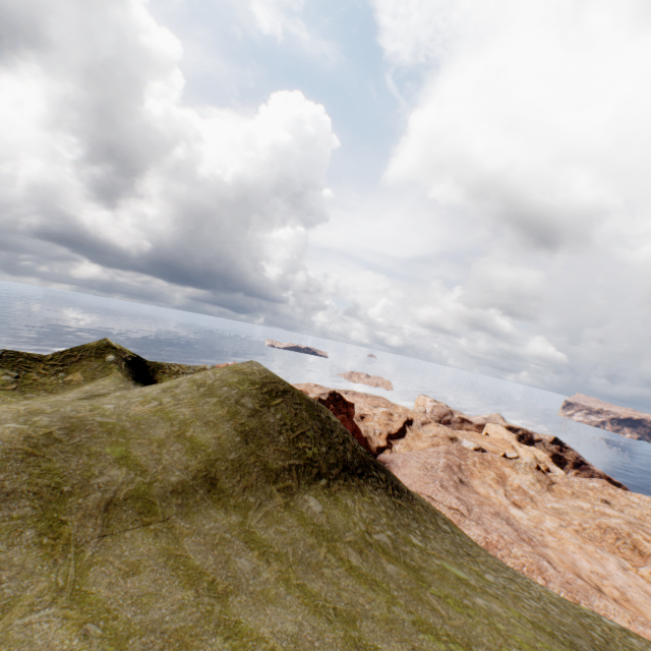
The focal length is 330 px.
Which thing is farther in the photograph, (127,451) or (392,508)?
(392,508)

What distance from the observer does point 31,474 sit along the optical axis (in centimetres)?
1193

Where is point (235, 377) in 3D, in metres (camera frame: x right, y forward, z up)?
(-6.60, 23.88, -3.84)

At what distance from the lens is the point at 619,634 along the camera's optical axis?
18891 millimetres

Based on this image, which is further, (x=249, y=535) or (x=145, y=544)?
(x=249, y=535)

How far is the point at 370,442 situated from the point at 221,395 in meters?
35.5

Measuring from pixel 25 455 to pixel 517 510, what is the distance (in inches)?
1628

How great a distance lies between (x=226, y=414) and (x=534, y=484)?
47.9 metres

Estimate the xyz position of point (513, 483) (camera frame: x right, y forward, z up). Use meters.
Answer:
(25.82, 44.78, -21.76)

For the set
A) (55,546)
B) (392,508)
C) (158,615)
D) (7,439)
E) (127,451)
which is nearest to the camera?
(158,615)

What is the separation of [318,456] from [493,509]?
24.0 meters

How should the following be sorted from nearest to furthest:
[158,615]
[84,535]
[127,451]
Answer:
[158,615] < [84,535] < [127,451]

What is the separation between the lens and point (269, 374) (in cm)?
2556

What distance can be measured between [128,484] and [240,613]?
7.01 meters

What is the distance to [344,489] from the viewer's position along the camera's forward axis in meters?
19.2

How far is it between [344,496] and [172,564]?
10.1 metres

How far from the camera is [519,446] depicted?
74.6 metres

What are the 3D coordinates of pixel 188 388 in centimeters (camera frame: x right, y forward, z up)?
(-942, 2241, -431)

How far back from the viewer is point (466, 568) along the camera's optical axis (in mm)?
18422

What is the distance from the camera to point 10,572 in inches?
351

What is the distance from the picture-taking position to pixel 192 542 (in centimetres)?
1210

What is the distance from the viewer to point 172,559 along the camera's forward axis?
11.1 meters

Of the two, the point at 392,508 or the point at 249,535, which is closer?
the point at 249,535
